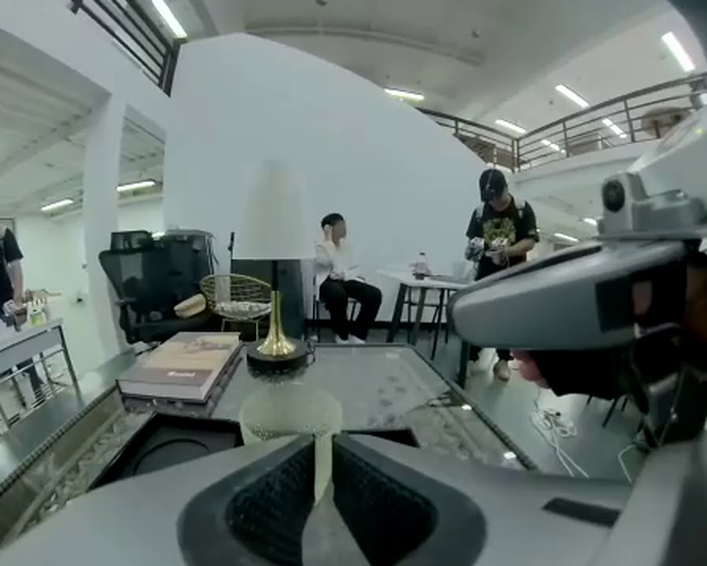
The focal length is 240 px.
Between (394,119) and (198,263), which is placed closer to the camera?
(198,263)

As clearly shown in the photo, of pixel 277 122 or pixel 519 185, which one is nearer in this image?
pixel 277 122

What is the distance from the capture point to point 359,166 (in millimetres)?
2545

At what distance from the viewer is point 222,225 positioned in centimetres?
235.6

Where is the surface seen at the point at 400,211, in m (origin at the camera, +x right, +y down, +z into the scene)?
(0.536, -0.811, 2.694)

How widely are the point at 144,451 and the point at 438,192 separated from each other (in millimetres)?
3118

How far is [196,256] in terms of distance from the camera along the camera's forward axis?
1759 millimetres

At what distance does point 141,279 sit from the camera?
1.35m

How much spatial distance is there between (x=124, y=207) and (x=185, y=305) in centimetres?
510.2

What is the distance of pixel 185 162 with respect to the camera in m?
2.21

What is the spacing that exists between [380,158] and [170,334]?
259.1 cm

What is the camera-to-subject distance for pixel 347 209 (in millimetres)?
2585

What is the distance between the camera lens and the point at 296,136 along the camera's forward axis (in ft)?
7.82

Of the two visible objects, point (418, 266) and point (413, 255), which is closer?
point (418, 266)

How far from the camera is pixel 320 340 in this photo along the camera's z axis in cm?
226.2

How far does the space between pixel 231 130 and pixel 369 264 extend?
2148mm

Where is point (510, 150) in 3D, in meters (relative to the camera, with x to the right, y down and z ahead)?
(3.404, -2.920, 4.596)
